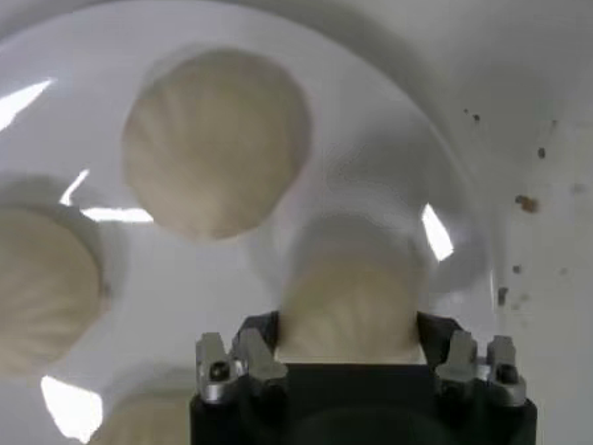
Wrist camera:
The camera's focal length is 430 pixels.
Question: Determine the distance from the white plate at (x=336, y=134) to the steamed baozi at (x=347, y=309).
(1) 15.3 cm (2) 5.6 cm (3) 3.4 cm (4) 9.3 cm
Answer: (4) 9.3 cm

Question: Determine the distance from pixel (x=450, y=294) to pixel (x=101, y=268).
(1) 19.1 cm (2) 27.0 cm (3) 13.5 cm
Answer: (1) 19.1 cm

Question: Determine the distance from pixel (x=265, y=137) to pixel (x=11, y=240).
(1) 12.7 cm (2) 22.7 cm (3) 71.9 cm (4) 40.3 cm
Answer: (1) 12.7 cm

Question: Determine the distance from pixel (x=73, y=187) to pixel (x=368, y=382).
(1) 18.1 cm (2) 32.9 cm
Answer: (1) 18.1 cm

